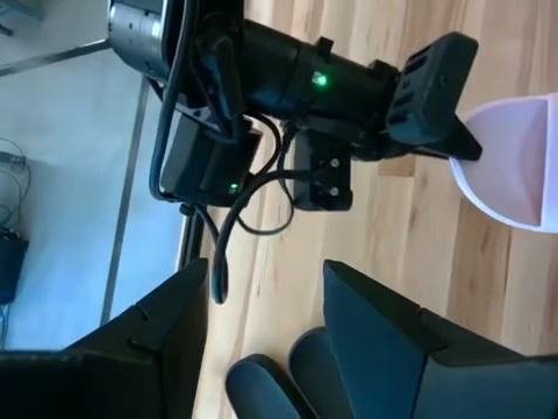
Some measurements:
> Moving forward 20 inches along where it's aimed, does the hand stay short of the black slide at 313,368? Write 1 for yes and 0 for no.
0
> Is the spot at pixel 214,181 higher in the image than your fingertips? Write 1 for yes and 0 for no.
1
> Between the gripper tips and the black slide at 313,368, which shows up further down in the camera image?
the black slide at 313,368
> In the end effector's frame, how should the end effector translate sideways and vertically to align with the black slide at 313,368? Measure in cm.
6.8 centimetres right and 23.2 centimetres down
